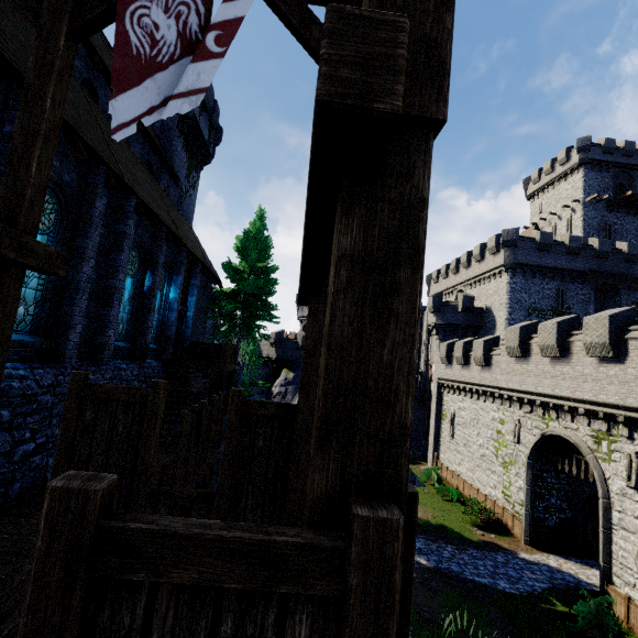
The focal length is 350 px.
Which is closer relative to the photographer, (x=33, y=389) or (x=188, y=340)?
(x=33, y=389)

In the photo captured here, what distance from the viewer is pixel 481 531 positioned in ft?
67.9

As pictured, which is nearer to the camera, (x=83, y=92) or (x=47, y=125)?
(x=47, y=125)

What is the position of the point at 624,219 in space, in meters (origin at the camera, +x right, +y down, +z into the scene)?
(36.65, -11.98, 42.85)

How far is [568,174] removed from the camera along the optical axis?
45.7 meters

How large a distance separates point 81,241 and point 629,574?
23.1 m

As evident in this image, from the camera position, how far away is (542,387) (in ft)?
63.7

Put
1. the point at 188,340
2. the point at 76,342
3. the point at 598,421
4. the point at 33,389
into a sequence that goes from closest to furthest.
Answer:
the point at 33,389 < the point at 76,342 < the point at 598,421 < the point at 188,340

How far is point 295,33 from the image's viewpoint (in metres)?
4.72

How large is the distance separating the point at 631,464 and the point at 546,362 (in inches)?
235

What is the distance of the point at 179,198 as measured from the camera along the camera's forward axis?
83.6ft

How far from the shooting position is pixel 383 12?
41.0 inches

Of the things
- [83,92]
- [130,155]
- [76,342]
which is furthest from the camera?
[130,155]

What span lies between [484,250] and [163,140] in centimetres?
3355

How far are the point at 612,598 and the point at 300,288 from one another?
60.1 feet

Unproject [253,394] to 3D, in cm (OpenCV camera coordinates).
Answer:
(-413, 473, 2209)

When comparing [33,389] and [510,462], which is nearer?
[33,389]

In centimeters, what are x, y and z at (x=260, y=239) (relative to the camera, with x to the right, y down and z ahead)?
(-417, -563, 2468)

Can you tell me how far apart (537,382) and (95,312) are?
70.9ft

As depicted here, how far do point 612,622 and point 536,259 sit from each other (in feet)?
98.1

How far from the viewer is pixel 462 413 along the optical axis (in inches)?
1140

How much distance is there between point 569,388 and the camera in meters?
17.6

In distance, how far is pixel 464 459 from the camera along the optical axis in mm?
27809
